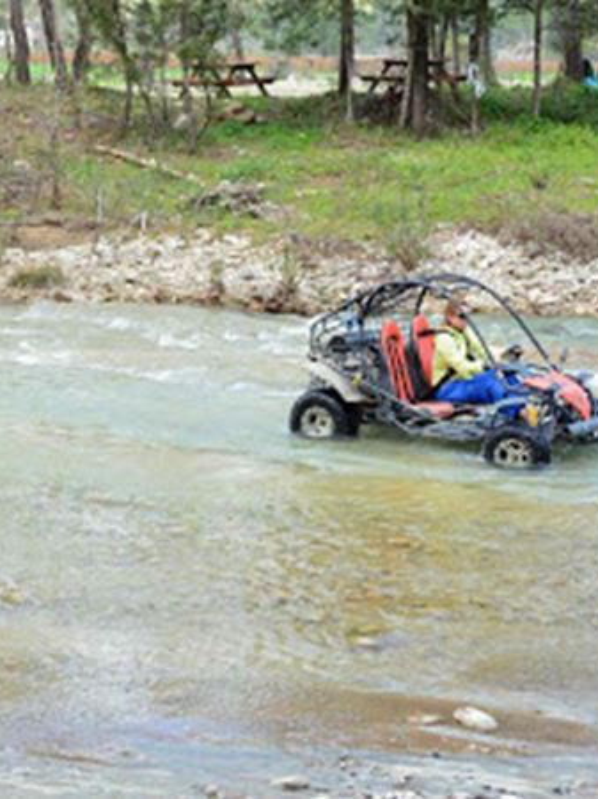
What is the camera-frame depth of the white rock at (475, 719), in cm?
765.2
